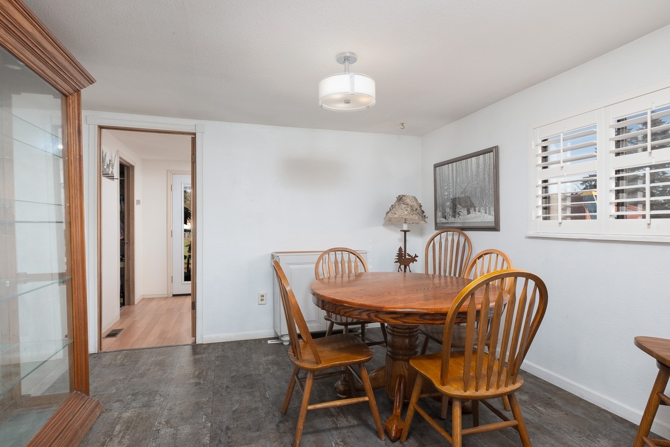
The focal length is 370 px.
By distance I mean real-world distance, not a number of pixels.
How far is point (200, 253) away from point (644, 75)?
143 inches

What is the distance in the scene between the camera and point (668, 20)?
186cm

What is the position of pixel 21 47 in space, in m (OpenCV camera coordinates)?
(-1.39, -0.78, 1.67)

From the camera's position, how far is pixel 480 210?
3333mm

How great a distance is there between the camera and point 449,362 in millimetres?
1663

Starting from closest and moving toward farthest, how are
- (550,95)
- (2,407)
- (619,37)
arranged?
(2,407), (619,37), (550,95)

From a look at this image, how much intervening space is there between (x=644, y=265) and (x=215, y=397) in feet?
8.94

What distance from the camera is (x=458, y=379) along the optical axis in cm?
164

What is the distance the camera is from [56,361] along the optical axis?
2.03m

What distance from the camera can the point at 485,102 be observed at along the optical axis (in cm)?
313

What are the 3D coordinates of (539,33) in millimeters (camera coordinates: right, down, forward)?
(1125, -1043, 1995)

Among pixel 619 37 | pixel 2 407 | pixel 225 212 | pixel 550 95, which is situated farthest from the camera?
pixel 225 212

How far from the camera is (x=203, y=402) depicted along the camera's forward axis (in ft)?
7.91

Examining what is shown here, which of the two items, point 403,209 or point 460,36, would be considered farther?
point 403,209

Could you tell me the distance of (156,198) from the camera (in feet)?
19.9

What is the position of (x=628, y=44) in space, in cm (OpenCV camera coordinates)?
(171, -104, 209)

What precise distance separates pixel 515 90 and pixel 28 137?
10.3 feet

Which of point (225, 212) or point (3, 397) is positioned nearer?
point (3, 397)

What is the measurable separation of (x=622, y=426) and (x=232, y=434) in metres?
2.16

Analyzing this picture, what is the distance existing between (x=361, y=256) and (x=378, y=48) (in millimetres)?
1862

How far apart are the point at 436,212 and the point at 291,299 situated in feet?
8.75

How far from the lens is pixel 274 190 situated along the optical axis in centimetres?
389
